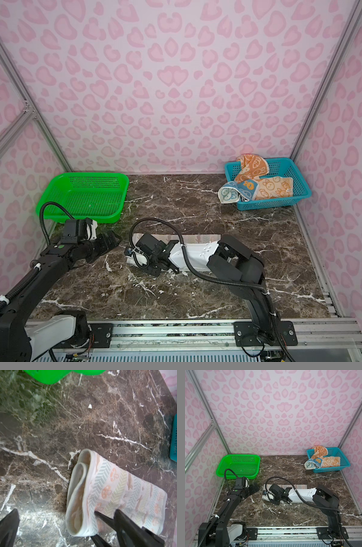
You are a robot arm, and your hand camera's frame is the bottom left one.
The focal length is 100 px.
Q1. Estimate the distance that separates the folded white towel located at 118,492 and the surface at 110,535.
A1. 0.121 m

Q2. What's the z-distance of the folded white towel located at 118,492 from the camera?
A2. 0.253 m

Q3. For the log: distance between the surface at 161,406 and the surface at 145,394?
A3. 0.135 m

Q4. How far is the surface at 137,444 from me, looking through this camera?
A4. 0.357 m

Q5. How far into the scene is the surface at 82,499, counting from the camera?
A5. 0.177 m

